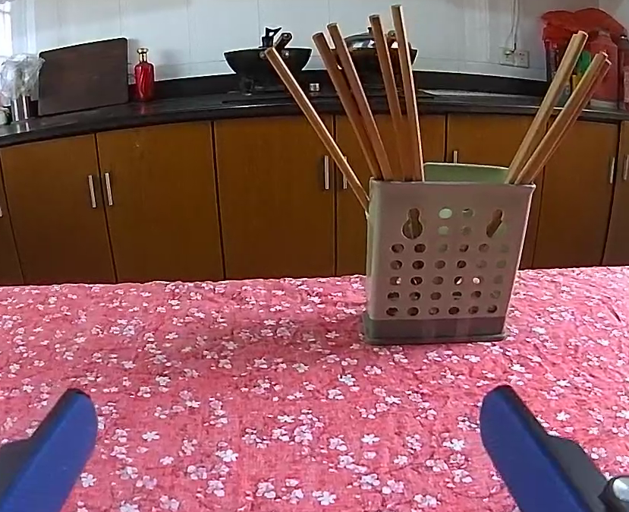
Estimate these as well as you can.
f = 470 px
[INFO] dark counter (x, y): (141, 110)
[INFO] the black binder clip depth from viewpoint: not in the image
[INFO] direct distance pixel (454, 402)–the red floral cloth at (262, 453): 145 millimeters
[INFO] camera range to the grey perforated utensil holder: 371 millimeters
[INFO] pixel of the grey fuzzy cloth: not in this picture
